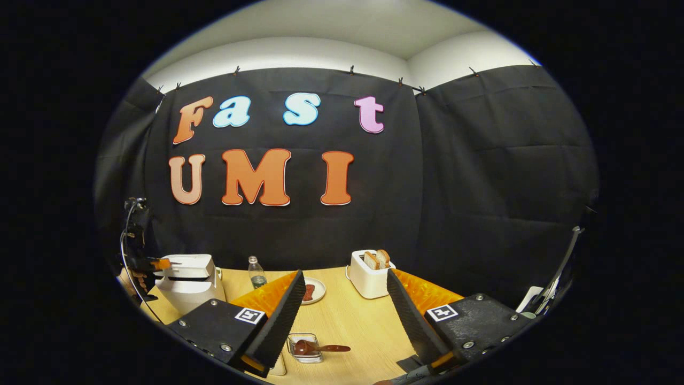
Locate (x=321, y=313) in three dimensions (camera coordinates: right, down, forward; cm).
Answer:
(-7.5, 44.9, 44.5)

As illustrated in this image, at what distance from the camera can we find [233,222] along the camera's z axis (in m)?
0.718

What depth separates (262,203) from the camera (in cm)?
75.2

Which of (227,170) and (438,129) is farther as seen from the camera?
(438,129)

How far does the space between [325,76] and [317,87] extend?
119 mm

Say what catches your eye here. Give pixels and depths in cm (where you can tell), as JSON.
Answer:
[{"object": "rice cooker", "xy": [189, 283]}, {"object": "small clear bottle", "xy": [256, 271]}, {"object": "plate", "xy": [319, 293], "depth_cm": 56.0}, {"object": "small holder", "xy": [294, 339]}, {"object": "wooden spoon", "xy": [320, 348]}, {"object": "white toaster", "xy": [368, 275], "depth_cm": 50.0}]

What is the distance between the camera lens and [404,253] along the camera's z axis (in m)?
0.992

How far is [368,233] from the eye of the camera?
3.015 ft

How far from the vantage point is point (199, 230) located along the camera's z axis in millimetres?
663

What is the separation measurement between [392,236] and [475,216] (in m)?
0.502

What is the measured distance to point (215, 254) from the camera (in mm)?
696

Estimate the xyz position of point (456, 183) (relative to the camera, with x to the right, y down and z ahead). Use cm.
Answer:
(57.7, -7.7, 74.2)

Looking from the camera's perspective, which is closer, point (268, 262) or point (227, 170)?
point (227, 170)

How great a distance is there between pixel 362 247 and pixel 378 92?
42.25 inches

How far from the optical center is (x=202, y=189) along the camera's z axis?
0.653 metres

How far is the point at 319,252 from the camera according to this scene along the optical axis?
854mm

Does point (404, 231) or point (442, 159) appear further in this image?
point (404, 231)

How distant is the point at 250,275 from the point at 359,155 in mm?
784
